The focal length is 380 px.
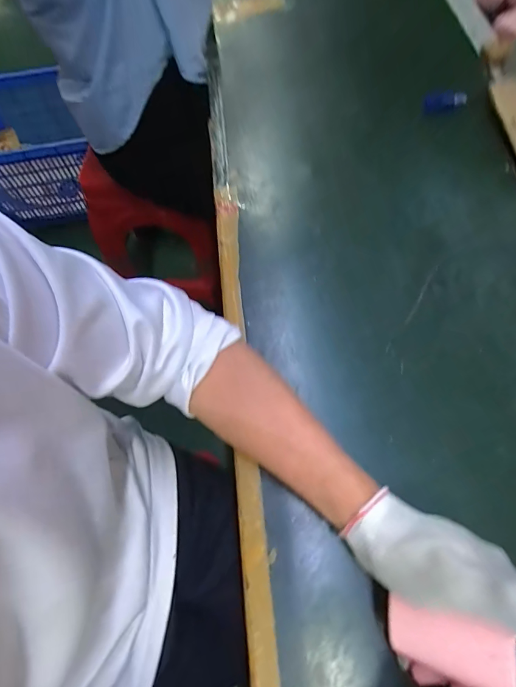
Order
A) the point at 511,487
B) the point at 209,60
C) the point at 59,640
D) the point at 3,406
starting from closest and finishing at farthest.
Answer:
the point at 3,406
the point at 59,640
the point at 511,487
the point at 209,60

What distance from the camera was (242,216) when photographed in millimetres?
433

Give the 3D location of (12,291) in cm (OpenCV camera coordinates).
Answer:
(-13.2, -2.8, 20.4)

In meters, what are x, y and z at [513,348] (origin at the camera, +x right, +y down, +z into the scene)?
(0.243, 0.004, 0.361)

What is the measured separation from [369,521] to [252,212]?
337mm

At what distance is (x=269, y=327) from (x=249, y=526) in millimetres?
184

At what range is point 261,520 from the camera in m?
0.318

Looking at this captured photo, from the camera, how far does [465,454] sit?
1.065 ft

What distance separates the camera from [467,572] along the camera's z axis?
210mm

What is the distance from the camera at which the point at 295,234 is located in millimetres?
423

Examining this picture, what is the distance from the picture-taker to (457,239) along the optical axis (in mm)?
408

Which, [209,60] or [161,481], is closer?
[161,481]

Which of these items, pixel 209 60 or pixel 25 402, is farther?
pixel 209 60

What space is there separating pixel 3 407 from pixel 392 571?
243mm

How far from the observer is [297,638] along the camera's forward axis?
28.2 centimetres

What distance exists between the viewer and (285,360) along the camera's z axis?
37.1cm

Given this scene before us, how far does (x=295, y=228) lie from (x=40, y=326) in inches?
11.67

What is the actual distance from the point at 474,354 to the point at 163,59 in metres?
0.557

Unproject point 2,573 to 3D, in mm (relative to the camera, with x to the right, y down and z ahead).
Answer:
(-141, 127, 208)

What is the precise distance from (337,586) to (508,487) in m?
0.161

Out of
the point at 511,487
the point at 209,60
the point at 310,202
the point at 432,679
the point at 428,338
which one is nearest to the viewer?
the point at 432,679

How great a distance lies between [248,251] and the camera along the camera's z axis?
1.366ft

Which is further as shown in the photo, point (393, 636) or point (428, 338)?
point (428, 338)
